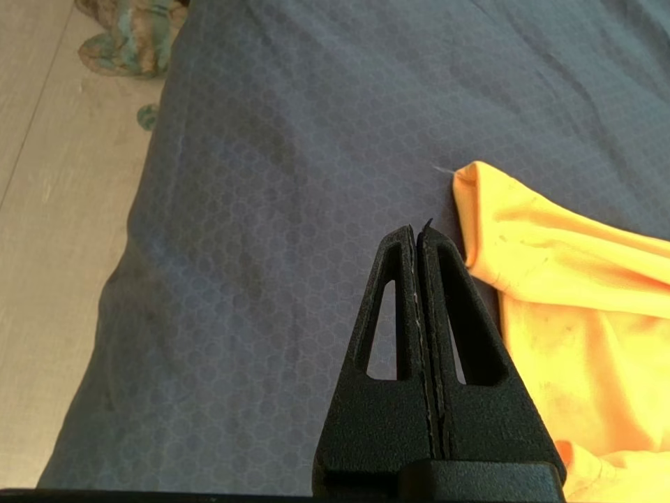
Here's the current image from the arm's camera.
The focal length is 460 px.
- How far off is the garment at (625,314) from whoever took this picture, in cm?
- 23.5 centimetres.
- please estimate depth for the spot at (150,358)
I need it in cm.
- 19.2 centimetres.
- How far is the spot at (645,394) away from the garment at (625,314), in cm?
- 4.3 centimetres.
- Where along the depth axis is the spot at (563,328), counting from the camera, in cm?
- 22.2 centimetres.
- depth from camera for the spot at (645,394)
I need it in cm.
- 22.3 centimetres.
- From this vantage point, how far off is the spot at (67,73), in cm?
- 77.0 centimetres.
